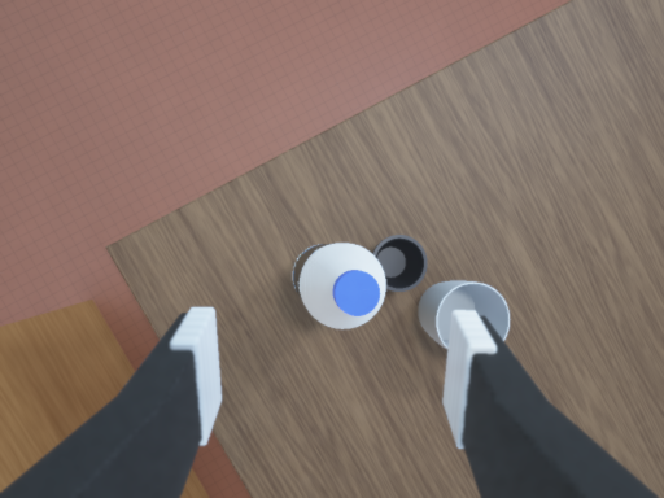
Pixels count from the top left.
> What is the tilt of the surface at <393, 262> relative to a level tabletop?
0 degrees
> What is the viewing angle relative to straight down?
7 degrees
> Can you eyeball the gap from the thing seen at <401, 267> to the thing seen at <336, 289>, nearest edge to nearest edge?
0.011 meters
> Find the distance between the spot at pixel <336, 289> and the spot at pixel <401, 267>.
0.224 meters
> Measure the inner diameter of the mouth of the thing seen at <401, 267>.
0.050 meters
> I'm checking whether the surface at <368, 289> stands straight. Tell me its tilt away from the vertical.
90 degrees
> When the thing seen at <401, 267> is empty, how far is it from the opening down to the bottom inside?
0.036 meters
